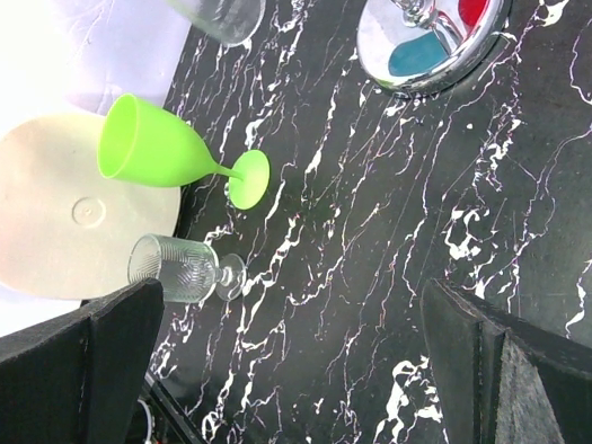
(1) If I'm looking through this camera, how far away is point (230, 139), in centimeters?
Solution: 59.4
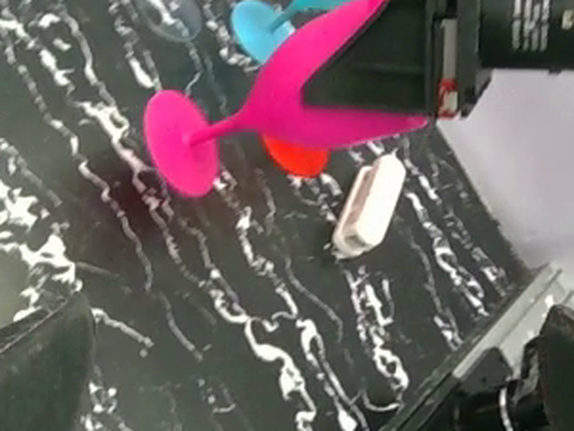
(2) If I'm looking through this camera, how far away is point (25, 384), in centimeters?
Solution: 11.9
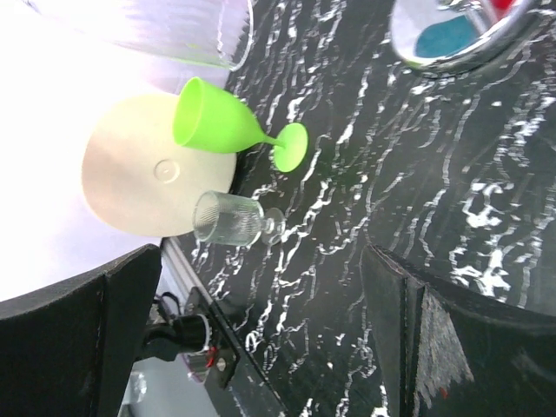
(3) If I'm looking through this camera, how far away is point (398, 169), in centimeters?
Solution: 36.2
